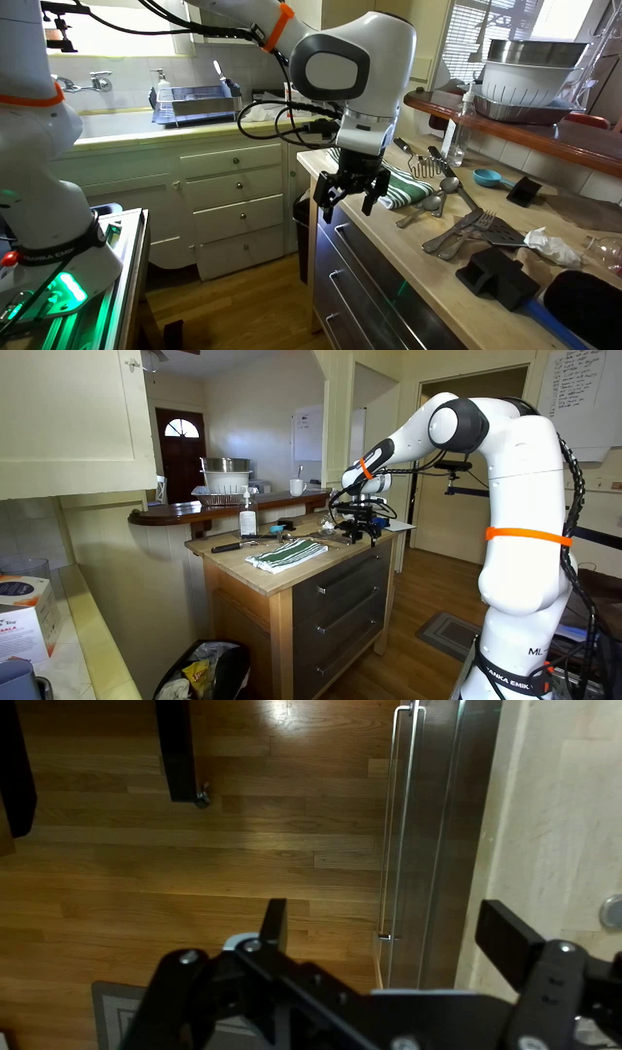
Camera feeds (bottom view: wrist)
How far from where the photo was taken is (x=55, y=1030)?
1478 millimetres

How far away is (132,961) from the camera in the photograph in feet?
4.423

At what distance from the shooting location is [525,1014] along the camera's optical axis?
78 mm

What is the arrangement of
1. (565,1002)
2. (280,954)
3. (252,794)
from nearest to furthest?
(565,1002), (280,954), (252,794)

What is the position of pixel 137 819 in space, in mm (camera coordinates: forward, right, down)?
(1161, -577, -187)

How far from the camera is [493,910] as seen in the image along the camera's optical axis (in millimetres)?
146

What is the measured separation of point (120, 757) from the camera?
1.102 m

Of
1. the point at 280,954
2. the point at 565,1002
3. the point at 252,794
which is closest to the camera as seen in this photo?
the point at 565,1002

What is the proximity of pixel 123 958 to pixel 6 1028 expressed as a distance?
2.193 ft

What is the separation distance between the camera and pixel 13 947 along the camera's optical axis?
4.483 feet

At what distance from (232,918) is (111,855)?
18.09 inches

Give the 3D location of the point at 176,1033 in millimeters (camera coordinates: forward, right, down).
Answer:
(80, -31, 35)

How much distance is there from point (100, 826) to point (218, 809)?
414mm

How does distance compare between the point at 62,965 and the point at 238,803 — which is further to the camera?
the point at 62,965

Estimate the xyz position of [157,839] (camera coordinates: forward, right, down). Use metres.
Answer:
(1.177, -0.516, -0.125)

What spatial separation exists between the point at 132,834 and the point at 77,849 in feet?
0.696

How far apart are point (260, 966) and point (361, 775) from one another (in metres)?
1.012

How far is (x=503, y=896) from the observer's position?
0.220 m

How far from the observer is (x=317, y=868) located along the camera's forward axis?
115.9 centimetres

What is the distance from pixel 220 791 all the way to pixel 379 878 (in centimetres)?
57.1

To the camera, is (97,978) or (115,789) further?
(97,978)

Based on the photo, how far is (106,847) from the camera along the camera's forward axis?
3.952 ft

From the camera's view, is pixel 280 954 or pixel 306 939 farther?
pixel 306 939
